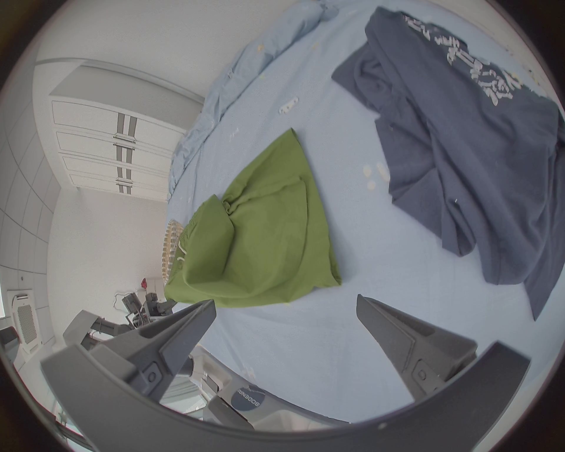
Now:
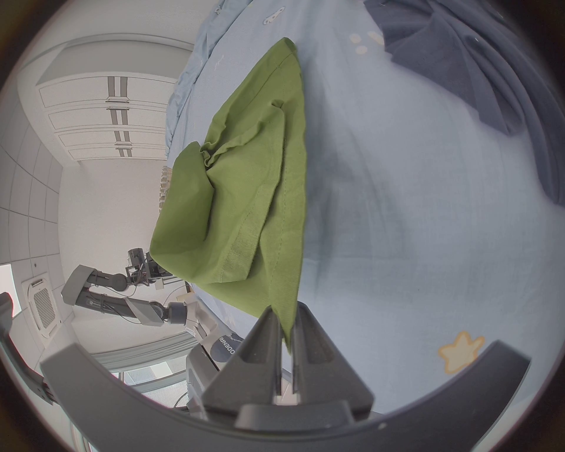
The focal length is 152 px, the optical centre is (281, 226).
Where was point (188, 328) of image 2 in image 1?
[193, 379]
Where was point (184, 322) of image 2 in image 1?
[190, 374]
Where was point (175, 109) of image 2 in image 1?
[182, 161]
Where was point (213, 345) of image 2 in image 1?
[232, 397]
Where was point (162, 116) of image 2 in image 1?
[165, 161]
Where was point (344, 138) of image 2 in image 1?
[354, 253]
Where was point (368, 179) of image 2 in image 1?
[368, 281]
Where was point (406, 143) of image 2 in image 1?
[392, 260]
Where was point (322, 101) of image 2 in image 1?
[339, 221]
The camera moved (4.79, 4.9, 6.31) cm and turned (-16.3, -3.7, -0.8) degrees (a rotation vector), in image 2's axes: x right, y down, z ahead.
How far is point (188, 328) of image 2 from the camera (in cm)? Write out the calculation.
Same point in image 1: (193, 379)
Lens distortion: too large to triangulate
Estimated depth ≈ 41.5 cm
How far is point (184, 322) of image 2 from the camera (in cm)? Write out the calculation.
Same point in image 1: (190, 374)
Lens distortion: too large to triangulate
Estimated depth ≈ 41.9 cm
